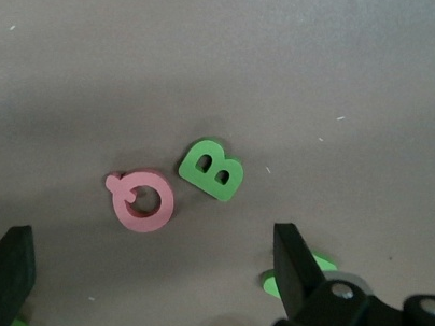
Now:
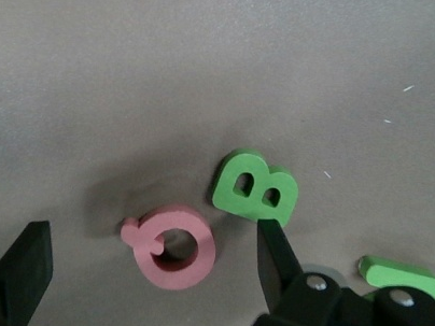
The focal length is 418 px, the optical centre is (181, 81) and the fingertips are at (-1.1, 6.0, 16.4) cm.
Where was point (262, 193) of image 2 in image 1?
[216, 172]
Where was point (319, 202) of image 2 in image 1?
[257, 189]
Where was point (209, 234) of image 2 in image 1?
[171, 194]
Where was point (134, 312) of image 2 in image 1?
[103, 244]
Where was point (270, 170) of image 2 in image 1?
[226, 157]
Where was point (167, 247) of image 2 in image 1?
[138, 198]
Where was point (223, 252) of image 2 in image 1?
[179, 210]
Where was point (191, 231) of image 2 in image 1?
[157, 190]
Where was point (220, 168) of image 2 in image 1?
[188, 147]
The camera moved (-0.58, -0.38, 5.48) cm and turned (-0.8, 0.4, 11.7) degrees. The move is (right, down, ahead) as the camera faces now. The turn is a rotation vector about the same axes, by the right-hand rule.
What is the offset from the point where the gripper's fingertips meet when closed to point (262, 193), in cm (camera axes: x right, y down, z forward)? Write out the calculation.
In image 1: (216, 172)
Lens distortion: small
Without the rotation = (216, 172) rotated by (0.8, -0.4, -11.7) degrees = (230, 157)
Shift in y = 157 - 193 = -36 px
Pixels from centre = 157 - 81 = 76 px
Depth = (focal length * move down - pixels from centre * move ahead) / shift = (418 * (-0.38) - 76 * 5.48) / (-36) = (-158.84 - 416.48) / (-36) = -575.32 / (-36) = 16.0 cm
Right of the camera = (x - centre x) * depth / focal length = (262 - 181) * 16.0 / 418 = 3.1 cm
Down from the camera = (y - centre y) * depth / focal length = (193 - 81) * 16.0 / 418 = 4.3 cm
Offset = (right, down, depth) - fingertips = (3.1, 4.3, 16.0) - (-1.1, 6.0, 16.4) = (4.2, -1.7, -0.4) cm
Between the fingers? maybe
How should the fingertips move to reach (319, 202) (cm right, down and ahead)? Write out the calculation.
In image 1: (257, 189)
Lens distortion: small
Without the rotation = (257, 189) rotated by (0.8, -0.4, -11.7) degrees = (273, 165)
Shift in x = 273 - 319 = -46 px
Pixels from centre = 273 - 181 = 92 px
Depth = (focal length * move right - pixels from centre * move ahead) / shift = (418 * (-0.58) - 92 * 5.48) / (-46) = (-242.44 - 504.16) / (-46) = -746.6 / (-46) = 16.2 cm
Right of the camera = (x - centre x) * depth / focal length = (319 - 181) * 16.2 / 418 = 5.3 cm
Down from the camera = (y - centre y) * depth / focal length = (202 - 81) * 16.2 / 418 = 4.7 cm
Offset = (right, down, depth) - fingertips = (5.3, 4.7, 16.2) - (-1.1, 6.0, 16.4) = (6.4, -1.3, -0.2) cm
Between the fingers? no
